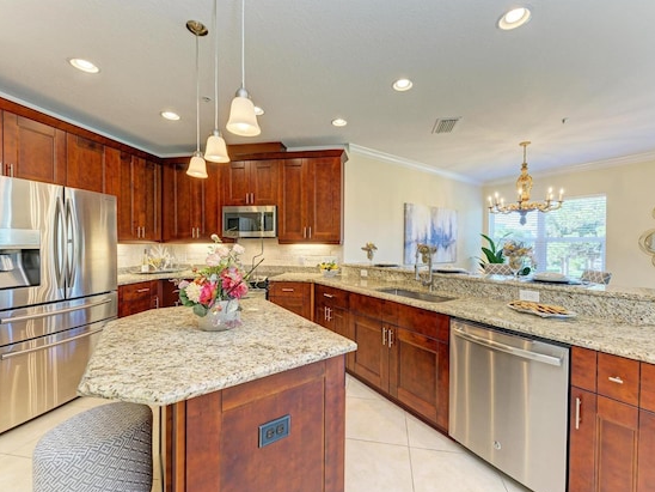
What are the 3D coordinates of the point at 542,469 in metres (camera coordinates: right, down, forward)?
(1.14, 1.19, 1.50)

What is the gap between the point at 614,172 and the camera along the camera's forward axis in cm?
434

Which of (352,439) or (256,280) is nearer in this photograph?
(352,439)

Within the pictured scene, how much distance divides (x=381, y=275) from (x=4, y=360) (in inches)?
125

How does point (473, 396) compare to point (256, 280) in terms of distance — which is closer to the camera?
point (473, 396)

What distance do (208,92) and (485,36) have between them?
2.17 metres

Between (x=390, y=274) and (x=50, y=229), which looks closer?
(x=50, y=229)

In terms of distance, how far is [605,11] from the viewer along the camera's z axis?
151 cm

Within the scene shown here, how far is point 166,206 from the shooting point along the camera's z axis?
4227 millimetres

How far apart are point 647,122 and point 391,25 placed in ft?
10.8

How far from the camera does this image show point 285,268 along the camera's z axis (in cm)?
428

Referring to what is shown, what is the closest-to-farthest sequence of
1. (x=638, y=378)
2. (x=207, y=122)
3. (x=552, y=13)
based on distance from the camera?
1. (x=638, y=378)
2. (x=552, y=13)
3. (x=207, y=122)

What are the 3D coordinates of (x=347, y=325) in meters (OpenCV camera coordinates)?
(0.22, 0.81, 3.00)

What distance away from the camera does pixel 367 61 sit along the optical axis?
2057 millimetres

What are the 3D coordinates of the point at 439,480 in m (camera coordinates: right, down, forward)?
(0.67, 1.39, 1.70)

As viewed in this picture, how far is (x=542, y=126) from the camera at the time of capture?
10.1ft

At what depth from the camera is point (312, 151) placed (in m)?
3.80

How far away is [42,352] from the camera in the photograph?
7.72 feet

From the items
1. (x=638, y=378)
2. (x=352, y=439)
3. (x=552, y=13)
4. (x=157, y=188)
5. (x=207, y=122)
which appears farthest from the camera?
(x=157, y=188)

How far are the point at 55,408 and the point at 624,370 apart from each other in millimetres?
3825

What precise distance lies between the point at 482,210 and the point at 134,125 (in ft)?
20.3

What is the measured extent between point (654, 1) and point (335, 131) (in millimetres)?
2563

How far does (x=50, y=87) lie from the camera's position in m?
2.56
